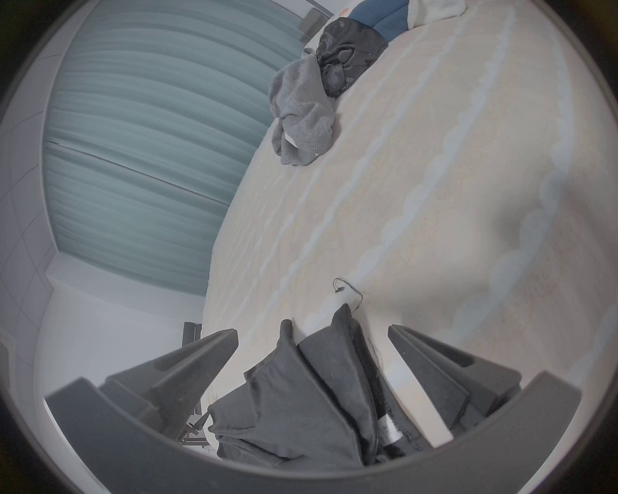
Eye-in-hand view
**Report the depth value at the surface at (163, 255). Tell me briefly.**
Measured from the camera, the surface at (163, 255) is 155.0 centimeters away.

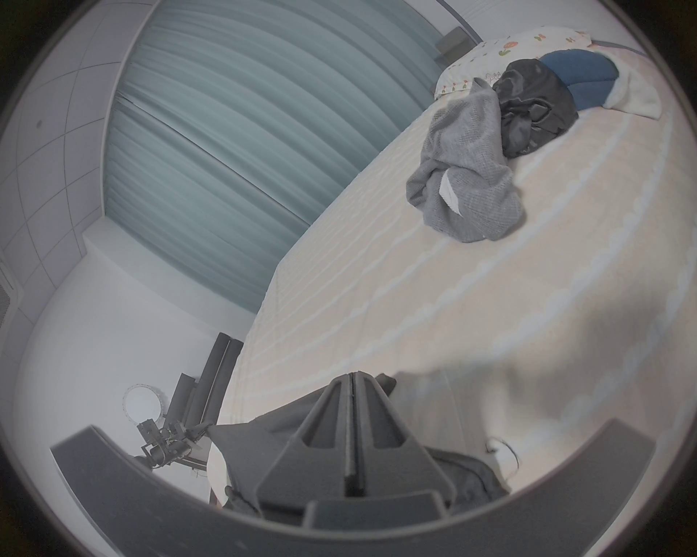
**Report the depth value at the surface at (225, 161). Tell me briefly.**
Measured from the camera, the surface at (225, 161) is 108.9 centimeters away.

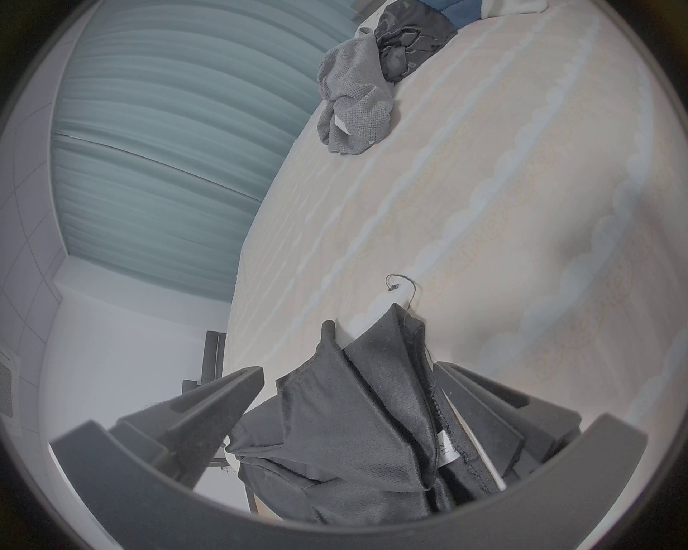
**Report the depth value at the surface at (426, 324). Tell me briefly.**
Measured from the camera, the surface at (426, 324) is 11.8 centimeters away.

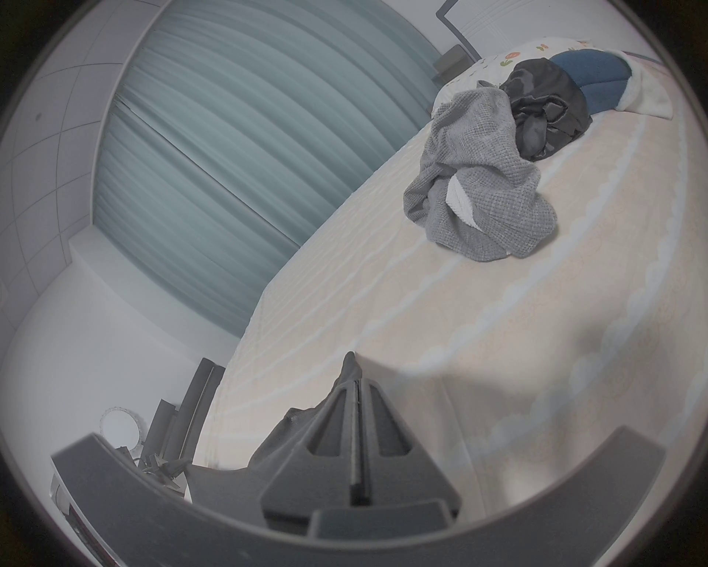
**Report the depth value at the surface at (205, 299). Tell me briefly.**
Measured from the camera, the surface at (205, 299) is 176.6 centimeters away.

